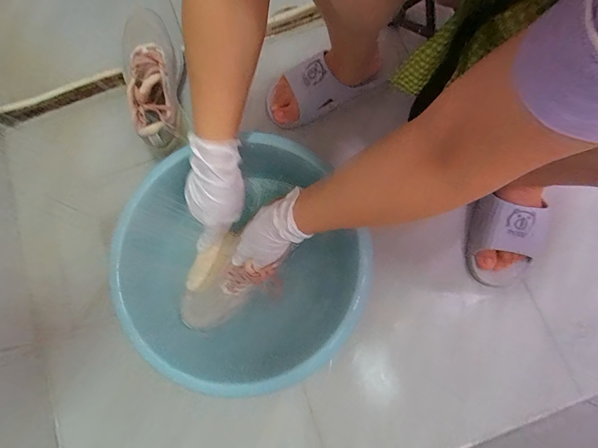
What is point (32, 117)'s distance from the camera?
576 mm

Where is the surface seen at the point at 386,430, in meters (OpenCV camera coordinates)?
(0.132, 0.312, 0.470)

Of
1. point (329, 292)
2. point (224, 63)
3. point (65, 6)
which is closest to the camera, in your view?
point (224, 63)

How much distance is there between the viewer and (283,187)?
524 mm

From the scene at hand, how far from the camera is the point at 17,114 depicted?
22.06 inches

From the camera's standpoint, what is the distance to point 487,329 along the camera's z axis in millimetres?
499

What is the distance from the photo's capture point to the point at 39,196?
0.522m

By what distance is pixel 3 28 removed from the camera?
1.956 feet

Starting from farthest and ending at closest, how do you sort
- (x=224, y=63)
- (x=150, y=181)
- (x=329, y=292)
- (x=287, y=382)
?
(x=329, y=292)
(x=150, y=181)
(x=287, y=382)
(x=224, y=63)

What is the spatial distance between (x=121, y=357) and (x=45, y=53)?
0.622 meters

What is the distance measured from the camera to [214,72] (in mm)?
328

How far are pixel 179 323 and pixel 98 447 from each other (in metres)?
0.234

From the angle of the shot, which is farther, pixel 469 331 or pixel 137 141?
pixel 137 141

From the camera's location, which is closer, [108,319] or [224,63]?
[224,63]

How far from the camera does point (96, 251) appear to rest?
544mm

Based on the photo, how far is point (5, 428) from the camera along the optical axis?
433mm

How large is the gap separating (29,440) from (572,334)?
0.826m

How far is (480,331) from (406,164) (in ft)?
1.256

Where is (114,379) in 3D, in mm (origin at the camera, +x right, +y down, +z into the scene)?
(-303, 255, 512)

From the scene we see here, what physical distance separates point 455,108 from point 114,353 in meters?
0.598

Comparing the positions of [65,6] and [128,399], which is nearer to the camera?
[128,399]

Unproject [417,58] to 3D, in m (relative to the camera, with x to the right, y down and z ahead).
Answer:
(0.155, -0.217, 0.408)

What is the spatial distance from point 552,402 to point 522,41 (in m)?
0.531
